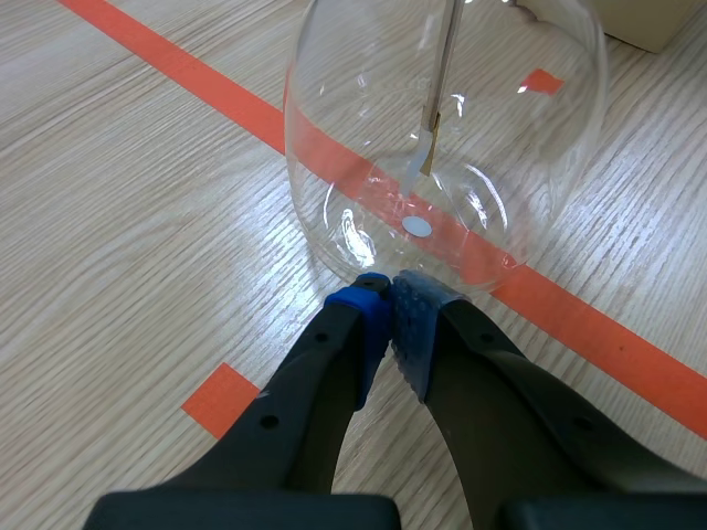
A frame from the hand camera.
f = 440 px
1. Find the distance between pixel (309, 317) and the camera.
Maybe 0.16m.
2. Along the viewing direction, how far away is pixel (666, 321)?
0.15m from the camera.
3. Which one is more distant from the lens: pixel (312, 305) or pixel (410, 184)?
It's pixel (410, 184).
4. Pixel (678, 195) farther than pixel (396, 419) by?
0.04m behind.
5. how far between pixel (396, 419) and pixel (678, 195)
My estimate is 0.15m.
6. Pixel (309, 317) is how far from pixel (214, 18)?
Best guess: 0.20m.
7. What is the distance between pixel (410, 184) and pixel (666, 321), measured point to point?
Estimated: 0.11m.
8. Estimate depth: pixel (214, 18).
Roughly 0.25m from the viewpoint.
